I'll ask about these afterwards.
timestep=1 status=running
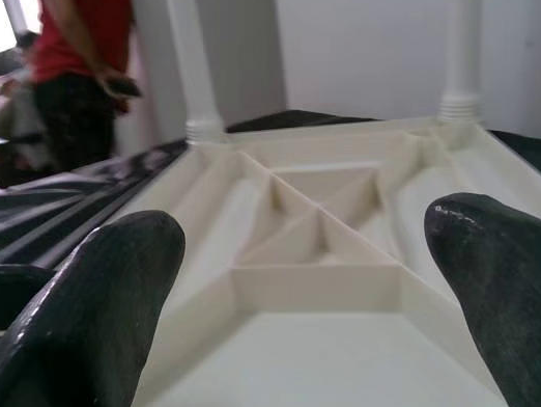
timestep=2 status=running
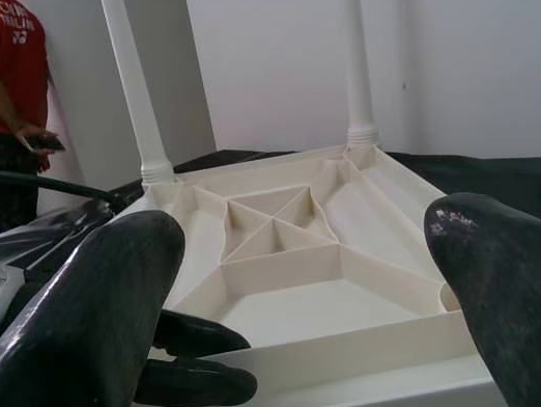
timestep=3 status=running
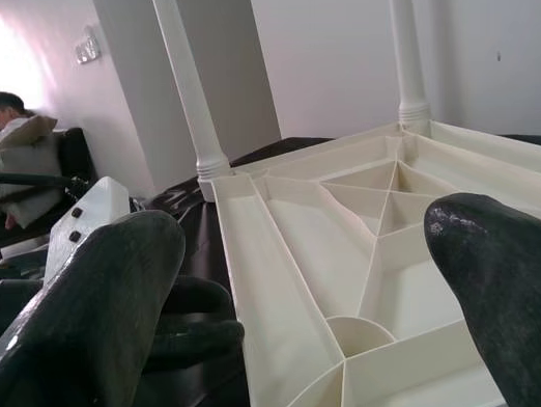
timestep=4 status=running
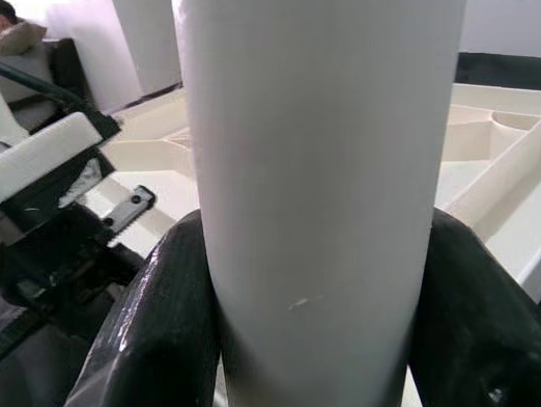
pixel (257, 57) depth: 5.1 centimeters
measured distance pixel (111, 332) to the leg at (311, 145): 3.8 centimeters
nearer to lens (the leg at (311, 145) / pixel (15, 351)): The leg at (311, 145)
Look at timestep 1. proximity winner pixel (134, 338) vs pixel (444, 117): Pixel (134, 338)
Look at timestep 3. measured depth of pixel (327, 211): 42.2 centimeters
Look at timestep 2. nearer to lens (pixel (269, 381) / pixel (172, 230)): Pixel (172, 230)
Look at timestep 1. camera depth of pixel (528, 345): 6.7 centimeters
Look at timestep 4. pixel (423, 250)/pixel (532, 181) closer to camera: Pixel (423, 250)
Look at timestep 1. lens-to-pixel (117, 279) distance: 7.0 centimeters
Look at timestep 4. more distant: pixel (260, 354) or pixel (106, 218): Pixel (106, 218)
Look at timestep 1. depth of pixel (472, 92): 45.6 centimeters
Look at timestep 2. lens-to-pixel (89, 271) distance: 6.8 centimeters
